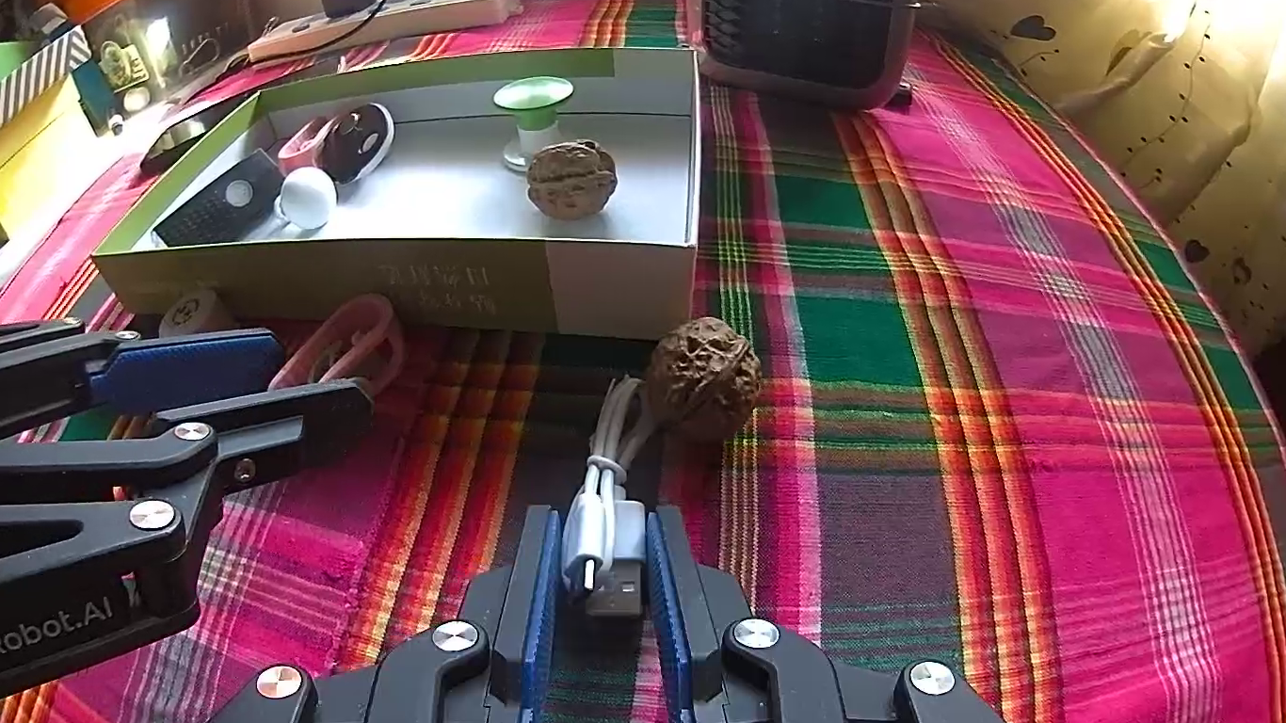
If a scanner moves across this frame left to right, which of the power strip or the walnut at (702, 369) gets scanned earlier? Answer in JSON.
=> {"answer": "the power strip"}
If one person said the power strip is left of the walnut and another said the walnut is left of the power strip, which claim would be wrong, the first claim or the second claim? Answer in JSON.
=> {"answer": "the second claim"}
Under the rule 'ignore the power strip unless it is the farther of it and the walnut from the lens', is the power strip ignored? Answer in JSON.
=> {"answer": "no"}
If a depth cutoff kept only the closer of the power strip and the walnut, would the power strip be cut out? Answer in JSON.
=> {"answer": "yes"}
